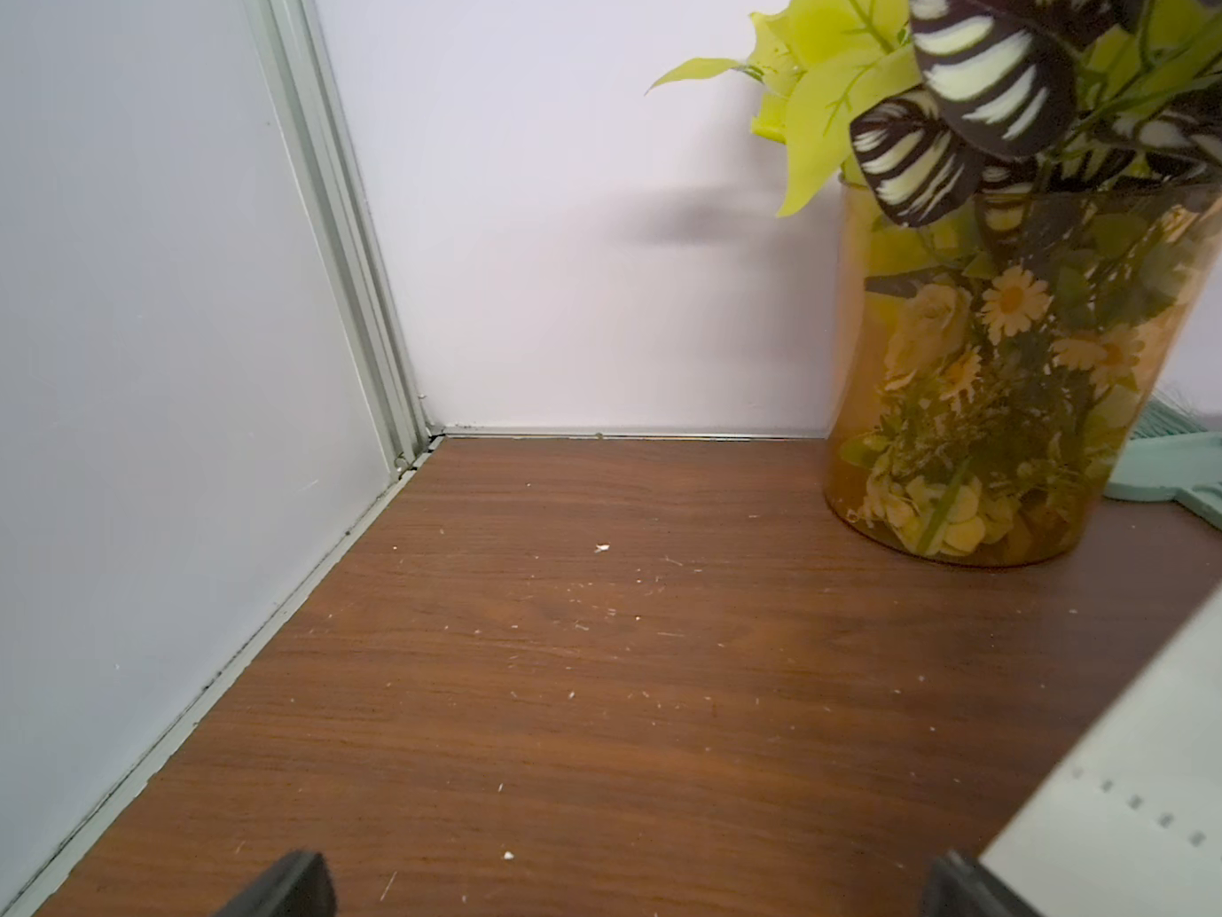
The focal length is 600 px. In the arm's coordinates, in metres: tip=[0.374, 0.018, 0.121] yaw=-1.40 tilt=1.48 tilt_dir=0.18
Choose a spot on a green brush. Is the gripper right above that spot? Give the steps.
Green brush: at (1188, 465)
Spot straight below the gripper: below the picture
Offset right in the picture ≈ 0.340 m
Offset up in the picture ≈ 0.276 m
Picture right, in the arm's axes = (cos(yaw), sin(yaw)) = (cos(-1.40), sin(-1.40)) = (0.170, -0.985)
Picture up, in the arm's axes = (-sin(yaw), cos(yaw)) = (0.985, 0.170)
Move = offset right × picture right + offset up × picture up = 0.340 × (0.170, -0.985) + 0.276 × (0.985, 0.170) = (0.330, -0.288) m
Goal = tip + move = (0.374, 0.018) + (0.330, -0.288) = (0.704, -0.270) m
Length of the move = √(0.330² + (-0.288)²) = 0.438 m
Lined up (within 0.02 m)? 0.438 ≥ 0.02, so no
